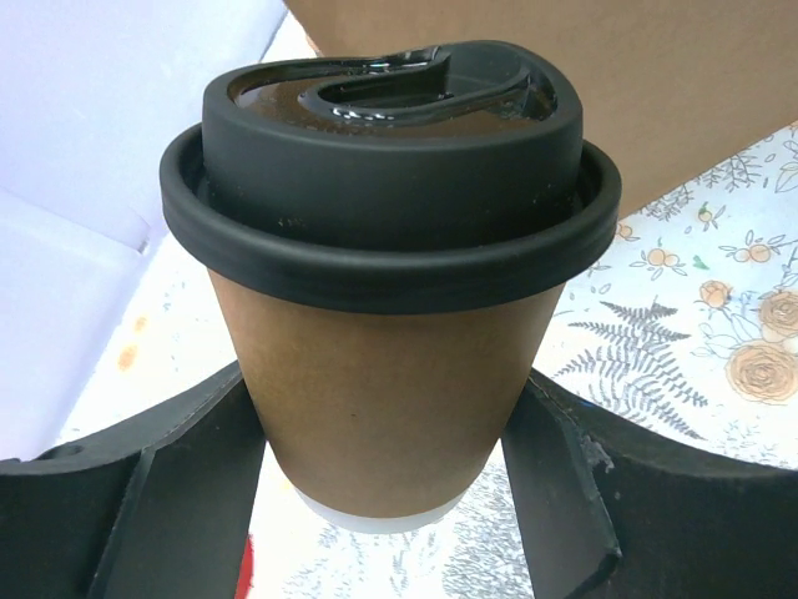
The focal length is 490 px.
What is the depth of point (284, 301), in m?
0.077
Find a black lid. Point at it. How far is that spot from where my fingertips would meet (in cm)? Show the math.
Where the fingertips would meet: pixel (384, 363), depth ≈ 14.9 cm
Black lid: pixel (442, 146), depth ≈ 6.7 cm
Ahead = object depth − fingertip depth = 6.7 − 14.9 = -8.2 cm
Right of the fingertips ≈ 0.9 cm
Down from the fingertips ≈ -4.0 cm
Total distance = √(ahead² + right² + down²) = √((-8.2)² + 0.9² + (-4.0)²) = 9.2 cm
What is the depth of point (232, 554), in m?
0.111
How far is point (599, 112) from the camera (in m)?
0.258
